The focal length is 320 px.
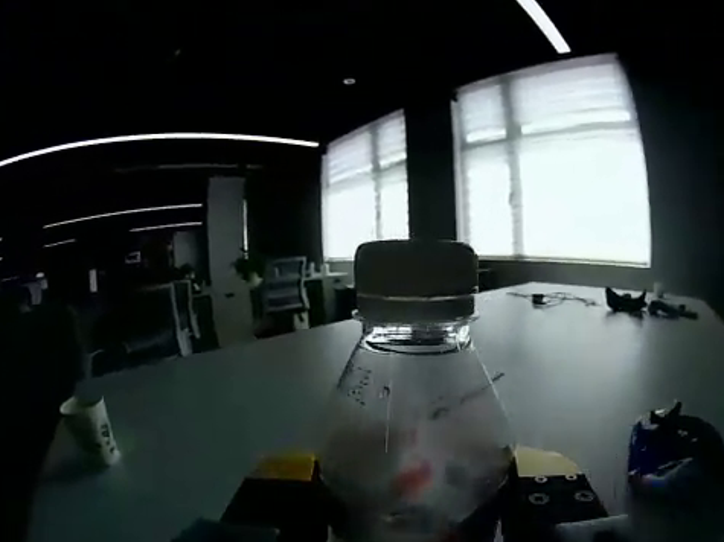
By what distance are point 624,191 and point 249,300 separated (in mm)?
3236

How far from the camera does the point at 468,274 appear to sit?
8.6cm

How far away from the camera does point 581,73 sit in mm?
1819

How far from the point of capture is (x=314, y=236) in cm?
467.9

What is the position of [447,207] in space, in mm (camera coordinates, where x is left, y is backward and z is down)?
(-798, -2984, -617)

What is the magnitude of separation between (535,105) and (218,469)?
3.004 m

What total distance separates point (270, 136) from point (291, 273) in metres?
1.948

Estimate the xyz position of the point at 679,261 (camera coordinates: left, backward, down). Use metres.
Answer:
(-2.069, -1.375, -0.167)

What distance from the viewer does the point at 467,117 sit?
9.180 ft

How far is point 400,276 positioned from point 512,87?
3.126m

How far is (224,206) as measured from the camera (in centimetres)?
519.8

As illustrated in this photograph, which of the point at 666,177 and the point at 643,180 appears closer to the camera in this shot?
the point at 666,177

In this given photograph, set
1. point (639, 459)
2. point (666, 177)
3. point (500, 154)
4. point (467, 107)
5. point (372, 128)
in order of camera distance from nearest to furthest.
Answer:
point (639, 459) → point (666, 177) → point (500, 154) → point (467, 107) → point (372, 128)

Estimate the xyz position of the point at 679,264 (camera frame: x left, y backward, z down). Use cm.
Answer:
(-207.2, -137.7, -14.7)

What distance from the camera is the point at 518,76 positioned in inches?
90.48

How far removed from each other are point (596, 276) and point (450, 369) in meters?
2.456

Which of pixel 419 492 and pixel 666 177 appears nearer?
pixel 419 492

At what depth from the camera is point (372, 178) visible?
12.651 ft

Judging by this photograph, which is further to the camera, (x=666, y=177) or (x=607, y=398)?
(x=666, y=177)

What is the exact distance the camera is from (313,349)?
0.719 meters

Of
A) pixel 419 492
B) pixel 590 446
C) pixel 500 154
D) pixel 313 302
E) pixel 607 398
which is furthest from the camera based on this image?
pixel 313 302

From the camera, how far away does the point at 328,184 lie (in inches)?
179.65

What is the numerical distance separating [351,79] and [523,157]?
1645 millimetres
